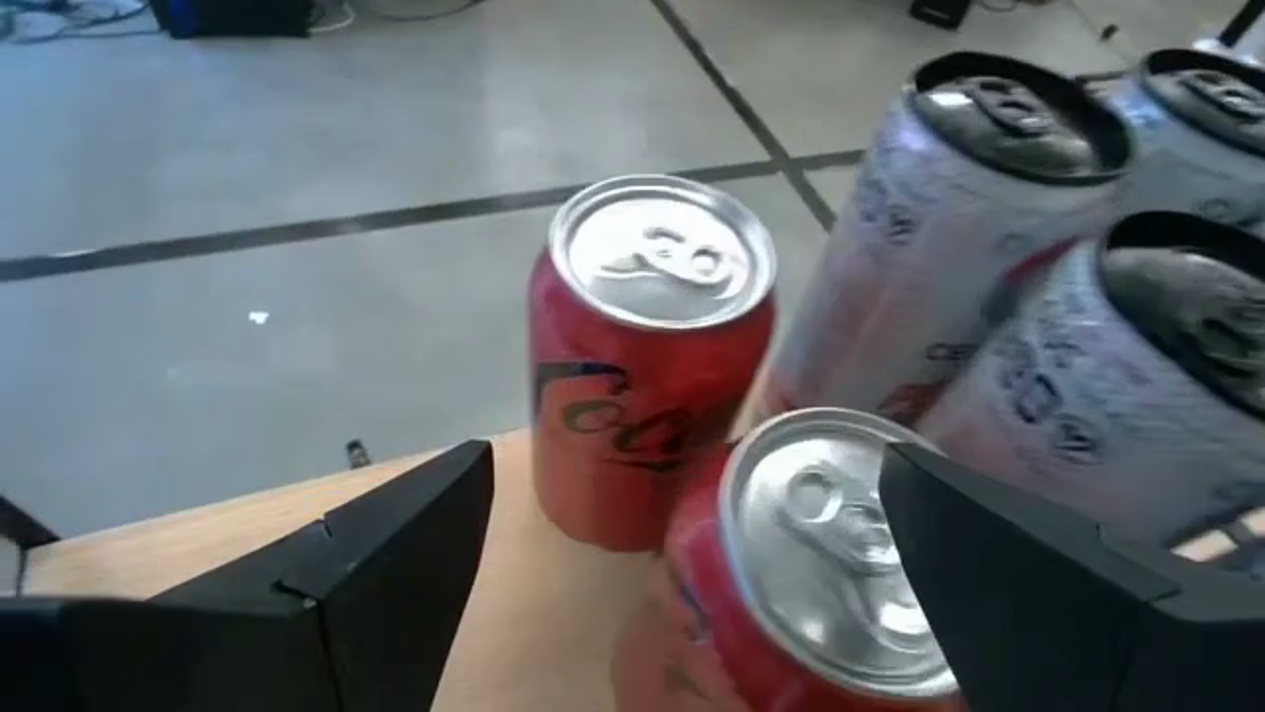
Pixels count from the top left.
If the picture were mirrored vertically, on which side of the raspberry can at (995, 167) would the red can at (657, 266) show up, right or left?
left

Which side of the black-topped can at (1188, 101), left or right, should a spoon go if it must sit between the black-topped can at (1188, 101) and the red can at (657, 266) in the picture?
left

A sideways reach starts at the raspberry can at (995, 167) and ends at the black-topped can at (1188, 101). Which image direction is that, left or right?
right

